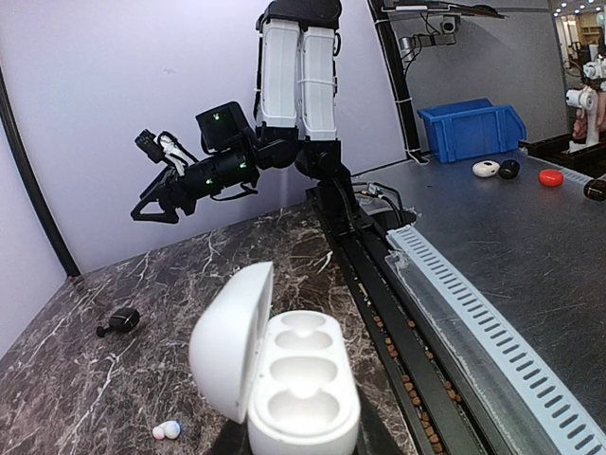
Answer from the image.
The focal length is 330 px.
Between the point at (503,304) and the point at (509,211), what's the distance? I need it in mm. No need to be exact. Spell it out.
Two hundred eleven millimetres.
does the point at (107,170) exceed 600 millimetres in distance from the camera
Yes.
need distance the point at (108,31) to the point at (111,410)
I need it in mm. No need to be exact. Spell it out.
Seven hundred ninety-six millimetres.
